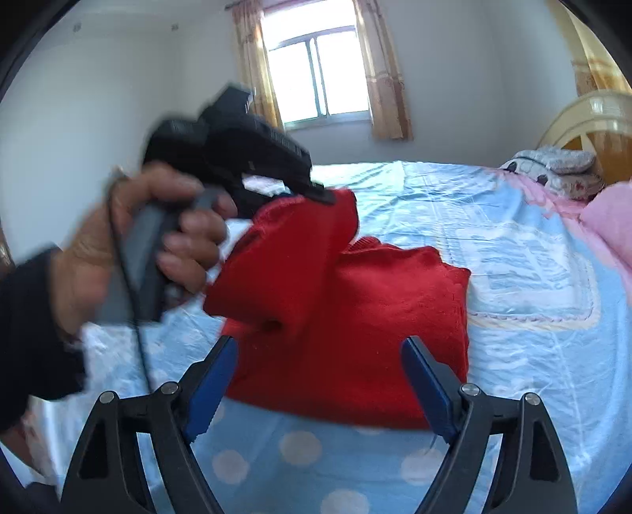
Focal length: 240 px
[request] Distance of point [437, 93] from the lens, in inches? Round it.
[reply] Close to 55 in.
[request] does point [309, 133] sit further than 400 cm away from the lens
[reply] no
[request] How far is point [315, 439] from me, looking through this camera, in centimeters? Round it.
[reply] About 15 cm.
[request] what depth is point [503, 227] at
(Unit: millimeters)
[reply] Somewhere near 382 mm.
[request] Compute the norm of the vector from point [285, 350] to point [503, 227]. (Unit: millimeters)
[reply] The distance is about 469 mm.
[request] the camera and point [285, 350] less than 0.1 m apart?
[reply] no
